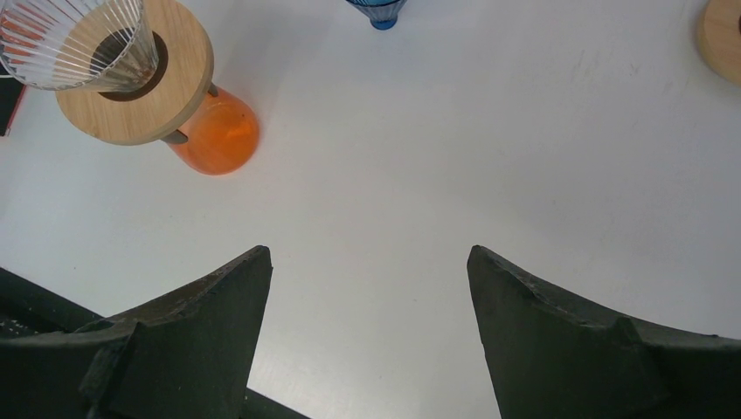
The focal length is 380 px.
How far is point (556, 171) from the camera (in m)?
0.38
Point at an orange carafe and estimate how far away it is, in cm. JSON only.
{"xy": [219, 130], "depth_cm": 36.2}
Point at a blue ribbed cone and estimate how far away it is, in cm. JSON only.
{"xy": [384, 17], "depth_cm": 39.0}
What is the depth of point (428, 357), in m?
0.36
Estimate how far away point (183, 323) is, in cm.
7.9
